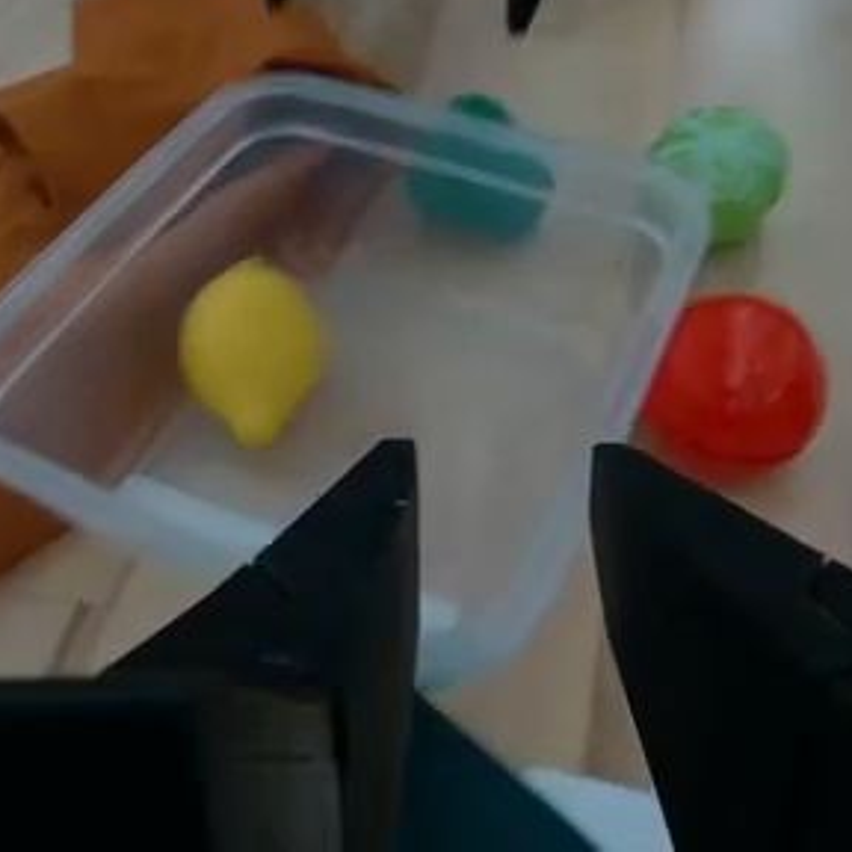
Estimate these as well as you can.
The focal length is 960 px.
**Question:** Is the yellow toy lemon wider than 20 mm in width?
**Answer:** Yes

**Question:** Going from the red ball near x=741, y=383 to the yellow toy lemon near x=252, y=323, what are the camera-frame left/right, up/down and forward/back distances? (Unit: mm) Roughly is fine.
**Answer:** 141 mm to the left, then 17 mm up, then 27 mm forward

